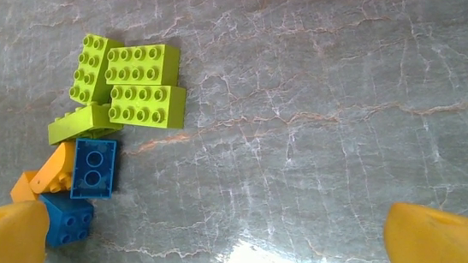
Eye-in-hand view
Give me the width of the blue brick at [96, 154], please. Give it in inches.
Roughly 1.2 inches.

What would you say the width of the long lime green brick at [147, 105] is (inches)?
The long lime green brick at [147, 105]: about 1.2 inches.

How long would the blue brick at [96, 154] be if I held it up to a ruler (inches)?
It comes to about 1.9 inches.

